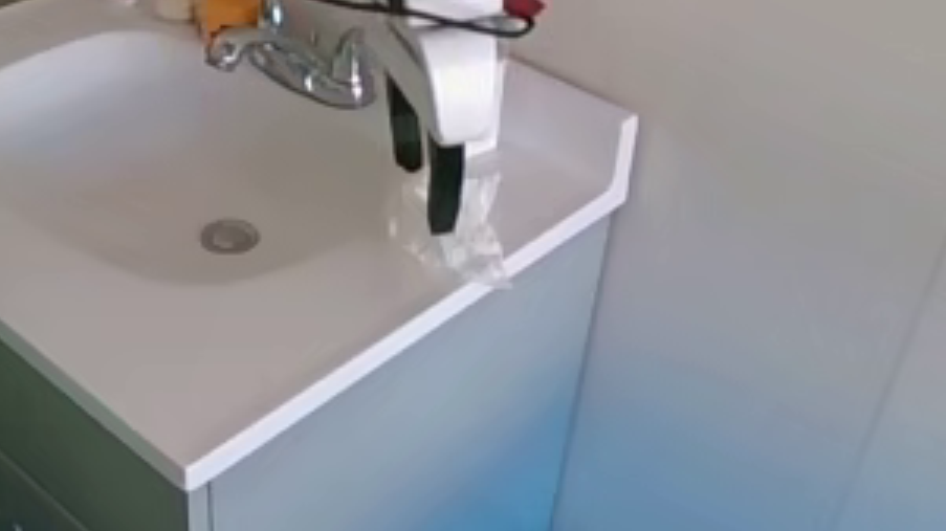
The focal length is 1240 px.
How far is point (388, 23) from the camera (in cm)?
88.0
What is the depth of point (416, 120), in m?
0.941
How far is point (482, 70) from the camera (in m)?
0.779
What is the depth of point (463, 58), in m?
0.773
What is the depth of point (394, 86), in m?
0.925
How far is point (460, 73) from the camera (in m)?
0.776
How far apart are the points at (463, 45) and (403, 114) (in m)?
0.169
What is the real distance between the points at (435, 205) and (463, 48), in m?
0.140
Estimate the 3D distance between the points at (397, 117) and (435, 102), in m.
0.157
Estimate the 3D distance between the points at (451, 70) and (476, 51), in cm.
2.0
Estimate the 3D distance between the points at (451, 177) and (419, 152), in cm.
9.9
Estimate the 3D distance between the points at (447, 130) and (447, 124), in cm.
0.4
